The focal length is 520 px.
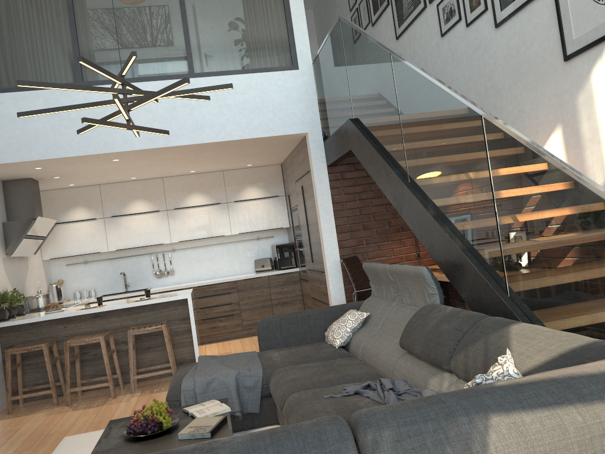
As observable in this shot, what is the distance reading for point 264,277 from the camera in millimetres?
7400

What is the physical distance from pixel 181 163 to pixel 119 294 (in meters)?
2.01

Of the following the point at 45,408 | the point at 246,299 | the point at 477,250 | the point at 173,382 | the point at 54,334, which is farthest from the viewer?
the point at 246,299

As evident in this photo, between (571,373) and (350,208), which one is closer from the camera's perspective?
(571,373)

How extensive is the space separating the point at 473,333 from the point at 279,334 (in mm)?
2140

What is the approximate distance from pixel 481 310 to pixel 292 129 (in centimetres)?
342

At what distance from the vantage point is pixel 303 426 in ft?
4.51

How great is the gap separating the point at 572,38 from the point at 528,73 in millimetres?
530

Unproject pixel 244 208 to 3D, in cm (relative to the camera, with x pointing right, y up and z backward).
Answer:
(-84, 27, -766)

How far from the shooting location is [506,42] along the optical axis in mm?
4283

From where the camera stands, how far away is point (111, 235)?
7309 mm

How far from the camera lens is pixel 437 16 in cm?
535

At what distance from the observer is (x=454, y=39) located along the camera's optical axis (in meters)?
5.09

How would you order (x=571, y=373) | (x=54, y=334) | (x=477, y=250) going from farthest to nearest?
(x=54, y=334) > (x=477, y=250) > (x=571, y=373)

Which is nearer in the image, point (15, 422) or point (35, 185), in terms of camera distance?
point (15, 422)

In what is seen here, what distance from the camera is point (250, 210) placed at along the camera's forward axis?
7.67 metres

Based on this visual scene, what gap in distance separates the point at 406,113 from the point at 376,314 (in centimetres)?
149

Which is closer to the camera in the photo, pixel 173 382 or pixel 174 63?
pixel 173 382

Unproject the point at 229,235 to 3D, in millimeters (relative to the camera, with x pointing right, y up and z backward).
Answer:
(-1061, -125, -7620)

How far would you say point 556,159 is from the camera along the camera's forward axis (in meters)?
2.16

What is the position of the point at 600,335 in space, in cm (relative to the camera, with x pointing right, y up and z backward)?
(117, -42, -205)

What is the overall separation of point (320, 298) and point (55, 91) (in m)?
3.65

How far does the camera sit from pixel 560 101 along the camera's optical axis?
12.3 ft
